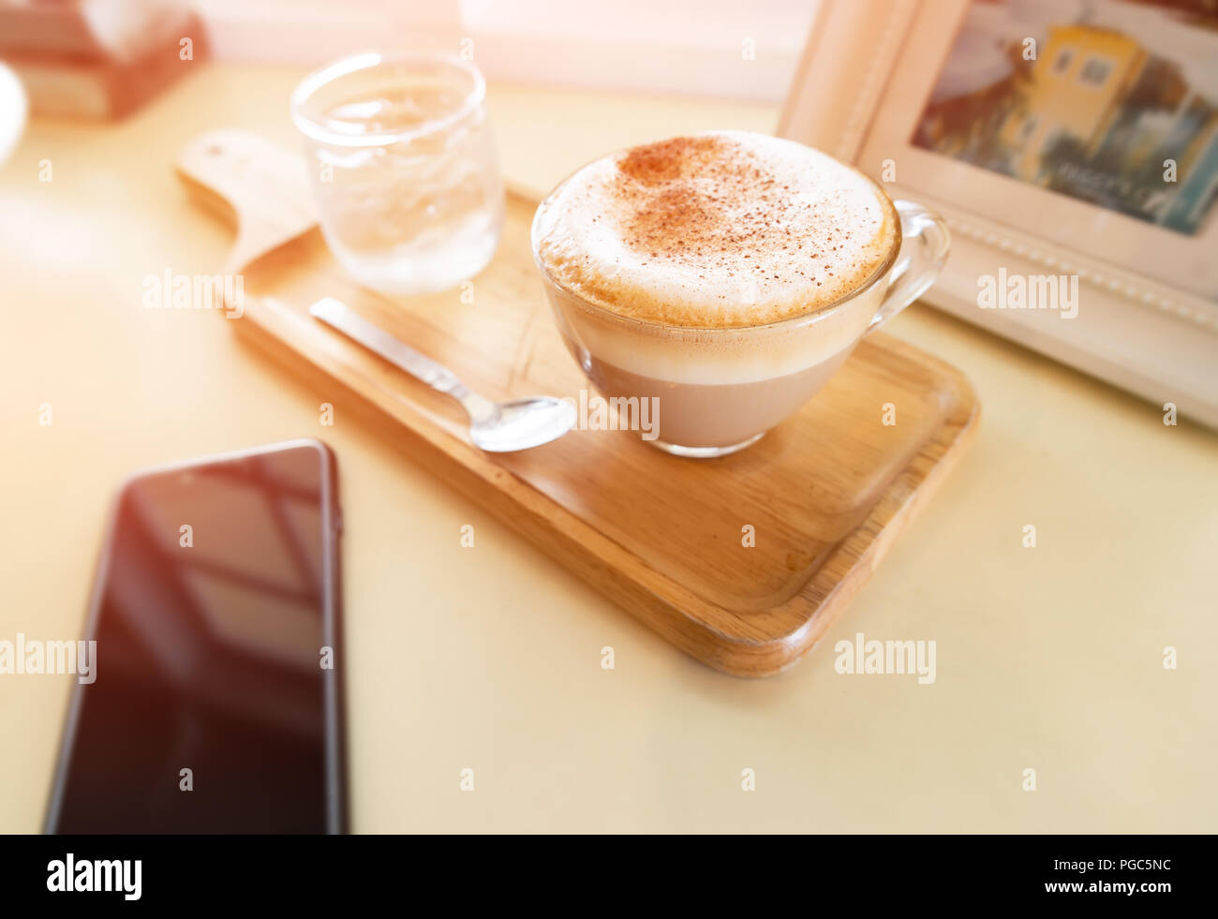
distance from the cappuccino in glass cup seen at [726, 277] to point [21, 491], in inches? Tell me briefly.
Best guess: 9.0 inches.

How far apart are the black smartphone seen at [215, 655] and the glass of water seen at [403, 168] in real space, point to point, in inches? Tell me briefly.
6.8 inches or so.

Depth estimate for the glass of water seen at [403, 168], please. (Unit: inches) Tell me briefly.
The glass of water seen at [403, 168] sits about 12.6 inches away.

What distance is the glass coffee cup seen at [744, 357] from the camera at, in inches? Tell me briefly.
It's roughly 9.0 inches from the lens.

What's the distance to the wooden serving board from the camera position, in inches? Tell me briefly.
That's 10.8 inches.

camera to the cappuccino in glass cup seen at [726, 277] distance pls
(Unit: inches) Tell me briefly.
Maybe 8.9 inches.

